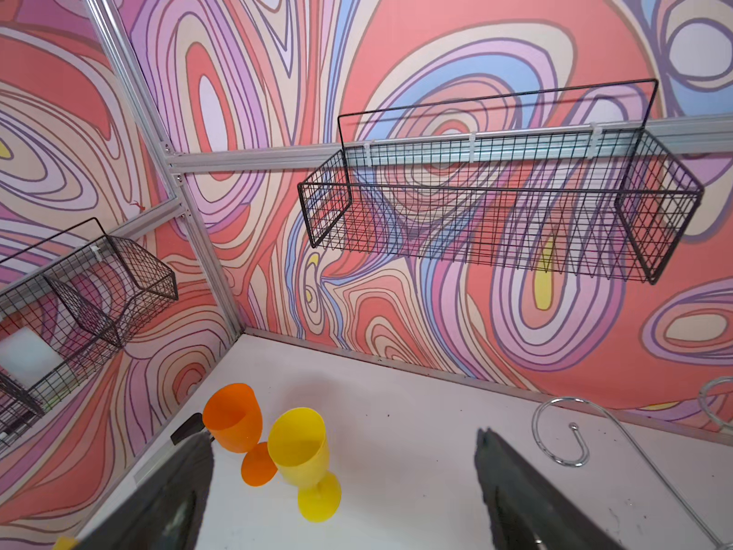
Comparing the surface at (150,155) with the surface at (465,103), the nearer to the camera is the surface at (465,103).
Of the surface at (502,121) and the surface at (163,471), the camera is farther from the surface at (502,121).
The real-world distance between the surface at (163,471) and the surface at (150,155) is approximately 29 inches.
The picture puts the surface at (661,311) at a depth of 20 inches.
distance from the surface at (647,108) to the surface at (661,311) is roughly 11 inches
In the real scene, the surface at (19,237) and the surface at (502,121) are separated by 30 inches, point to point.
The picture puts the surface at (647,108) at a depth of 16 inches.
The camera depth at the surface at (19,237) is 17 inches.
